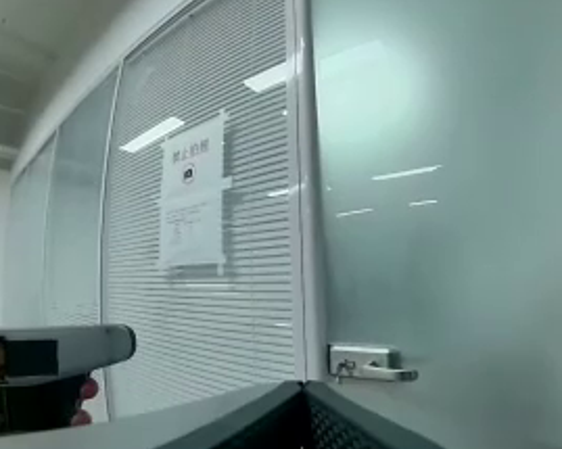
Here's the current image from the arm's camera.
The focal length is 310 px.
Question: At what distance from the camera does pixel (26, 247) appear? A rough figure will do.
Answer: 240 centimetres

Question: what's the real distance pixel (239, 166) to pixel (377, 228)
A rough figure will do.
Answer: 42 centimetres

Question: Any idea how far pixel (433, 9) is from pixel (349, 374)? A rough figure will do.
Answer: 84 centimetres

Question: Could you check which is nearer to the camera, pixel (446, 399) or pixel (433, 9)?
Answer: pixel (446, 399)

